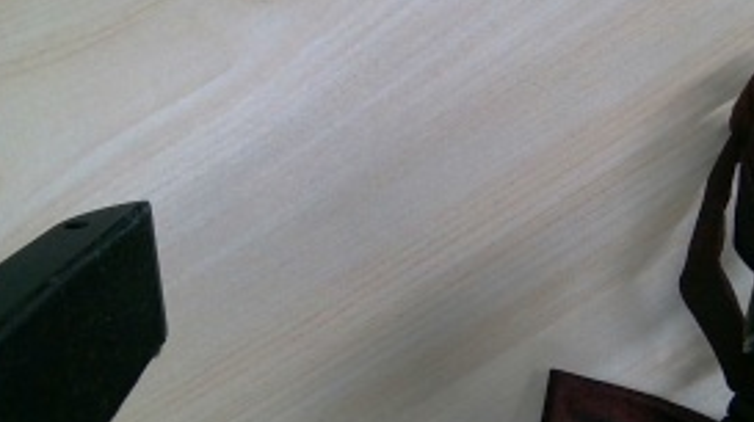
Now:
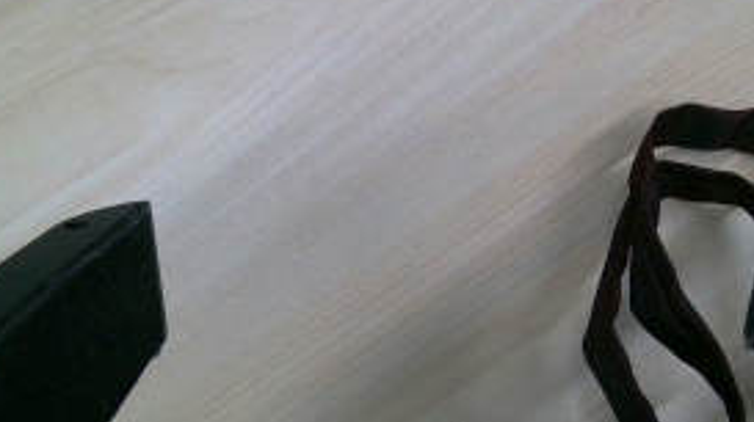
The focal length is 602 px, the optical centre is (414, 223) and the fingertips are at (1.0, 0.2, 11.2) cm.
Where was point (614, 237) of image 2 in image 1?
[709, 183]
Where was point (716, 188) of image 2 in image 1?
out of view
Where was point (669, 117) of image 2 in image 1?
out of view
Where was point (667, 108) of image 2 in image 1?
out of view
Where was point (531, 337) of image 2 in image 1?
[623, 276]
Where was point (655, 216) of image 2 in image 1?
out of view
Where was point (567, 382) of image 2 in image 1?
[662, 319]
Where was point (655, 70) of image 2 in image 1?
out of view
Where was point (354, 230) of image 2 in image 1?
[446, 165]
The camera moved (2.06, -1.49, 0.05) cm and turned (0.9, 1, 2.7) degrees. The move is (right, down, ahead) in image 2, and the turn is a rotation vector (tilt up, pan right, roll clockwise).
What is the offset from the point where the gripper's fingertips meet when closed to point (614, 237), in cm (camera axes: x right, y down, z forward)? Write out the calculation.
Same point in image 1: (709, 183)
Lens distortion: small
Without the rotation = (709, 183) rotated by (-0.9, -1, -2.7) degrees = (694, 179)
Shift in x = 694 - 614 = 80 px
Pixels from centre = 694 - 414 = 280 px
Depth = (focal length * move right - pixels from centre * move ahead) / shift = (602 * 2.06 - 280 * 0.05) / 80 = (1240.12 - 14) / 80 = 1226.12 / 80 = 15.3 cm
Right of the camera = (x - centre x) * depth / focal length = (614 - 414) * 15.3 / 602 = 5.1 cm
Down from the camera = (y - centre y) * depth / focal length = (237 - 223) * 15.3 / 602 = 0.4 cm
From the fingertips = (right, down, depth) - fingertips = (5.1, 0.4, 15.3) - (1.0, 0.2, 11.2) = (4.1, 0.2, 4.1) cm
Would closing now pinch that exact spot? no
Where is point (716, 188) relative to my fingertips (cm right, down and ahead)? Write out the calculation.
Same point in image 1: out of view, so can't triangulate
Estimated depth: about 15.3 cm
Right of the camera = (x - centre x) * depth / focal length = (716 - 414) * 15.3 / 602 = 7.7 cm
Down from the camera = (y - centre y) * depth / focal length = (188 - 223) * 15.3 / 602 = -0.9 cm
From the fingertips = (right, down, depth) - fingertips = (7.7, -0.9, 15.3) - (1.0, 0.2, 11.2) = (6.7, -1.1, 4.1) cm
Would closing now pinch that exact spot? no
